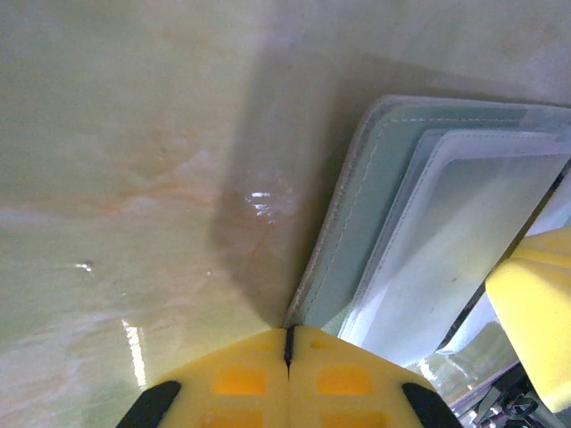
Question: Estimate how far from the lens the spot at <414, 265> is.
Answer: 4.1 inches

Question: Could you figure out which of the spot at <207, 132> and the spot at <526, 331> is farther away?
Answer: The spot at <526, 331>

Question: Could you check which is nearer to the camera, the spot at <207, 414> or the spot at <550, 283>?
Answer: The spot at <207, 414>

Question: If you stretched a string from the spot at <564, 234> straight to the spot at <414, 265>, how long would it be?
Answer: 2.3 inches

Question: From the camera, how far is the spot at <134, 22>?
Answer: 1.6 inches

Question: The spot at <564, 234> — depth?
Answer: 4.6 inches

